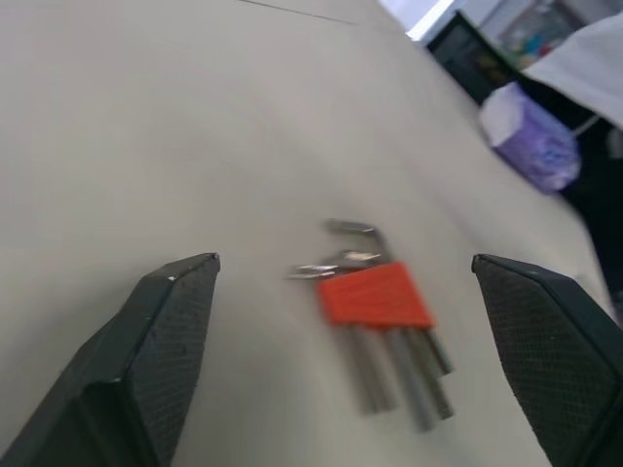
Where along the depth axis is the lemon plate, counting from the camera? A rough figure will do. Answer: not in the image
